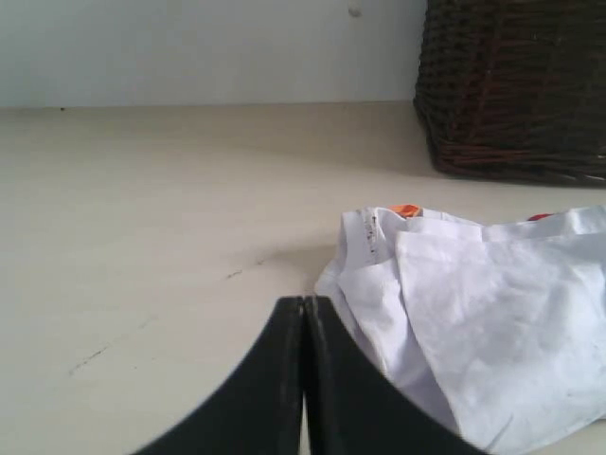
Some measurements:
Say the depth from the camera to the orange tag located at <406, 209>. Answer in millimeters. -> 403 millimeters
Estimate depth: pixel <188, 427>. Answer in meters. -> 0.064 meters
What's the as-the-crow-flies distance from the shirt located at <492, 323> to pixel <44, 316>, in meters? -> 0.318 meters
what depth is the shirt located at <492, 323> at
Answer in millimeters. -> 309 millimeters
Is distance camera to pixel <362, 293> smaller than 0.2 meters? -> no
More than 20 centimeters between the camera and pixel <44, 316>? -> yes
